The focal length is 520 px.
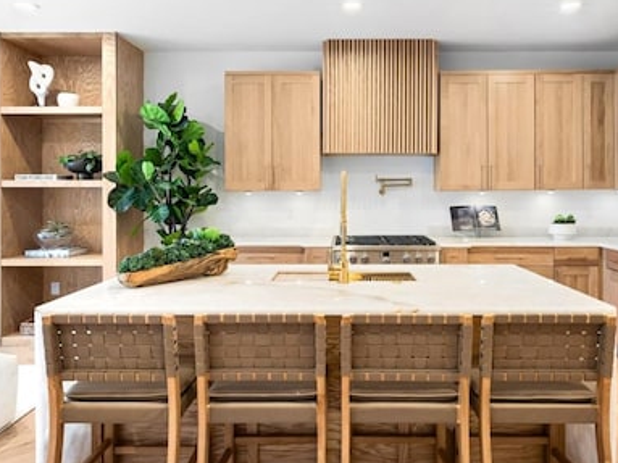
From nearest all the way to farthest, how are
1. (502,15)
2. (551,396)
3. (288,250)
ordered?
(551,396) → (502,15) → (288,250)

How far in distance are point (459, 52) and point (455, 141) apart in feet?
3.11

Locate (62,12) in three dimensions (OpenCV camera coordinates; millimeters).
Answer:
(-1828, -1642, 3837)

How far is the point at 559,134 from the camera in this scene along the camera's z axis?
4432 mm

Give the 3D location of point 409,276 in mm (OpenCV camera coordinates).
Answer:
(495, 215, 2525)

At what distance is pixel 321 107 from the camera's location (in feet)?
15.1

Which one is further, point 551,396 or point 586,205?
point 586,205

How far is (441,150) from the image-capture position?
4.54 meters

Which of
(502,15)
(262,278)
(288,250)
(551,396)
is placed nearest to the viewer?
(551,396)

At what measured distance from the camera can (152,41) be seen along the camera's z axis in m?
4.60

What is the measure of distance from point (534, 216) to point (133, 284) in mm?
3967

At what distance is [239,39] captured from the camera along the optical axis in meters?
4.50

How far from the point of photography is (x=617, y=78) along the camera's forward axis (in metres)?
4.29

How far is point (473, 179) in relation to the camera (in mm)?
4540

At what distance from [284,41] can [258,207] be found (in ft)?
5.18

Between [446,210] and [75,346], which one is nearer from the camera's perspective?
[75,346]

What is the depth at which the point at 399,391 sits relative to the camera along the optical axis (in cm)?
185

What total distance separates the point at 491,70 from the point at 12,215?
4.48 m

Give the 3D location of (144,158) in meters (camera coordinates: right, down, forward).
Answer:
(-1.38, -0.63, 4.41)

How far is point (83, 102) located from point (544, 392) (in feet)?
15.8

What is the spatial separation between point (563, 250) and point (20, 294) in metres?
4.77

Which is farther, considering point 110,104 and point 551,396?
point 110,104

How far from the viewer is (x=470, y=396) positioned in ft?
6.26
